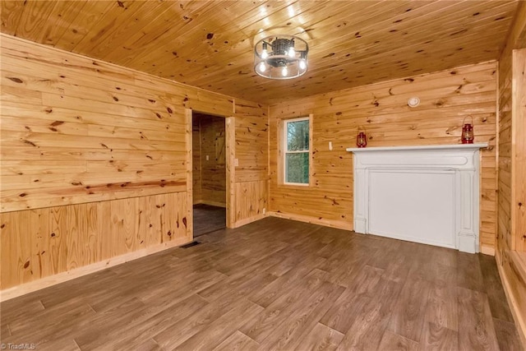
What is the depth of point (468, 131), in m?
3.078
